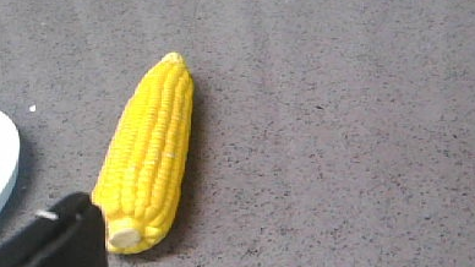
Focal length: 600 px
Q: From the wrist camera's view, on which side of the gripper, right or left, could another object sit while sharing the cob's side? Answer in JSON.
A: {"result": "left"}
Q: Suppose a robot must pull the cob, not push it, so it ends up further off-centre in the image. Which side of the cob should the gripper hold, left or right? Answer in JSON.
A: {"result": "left"}
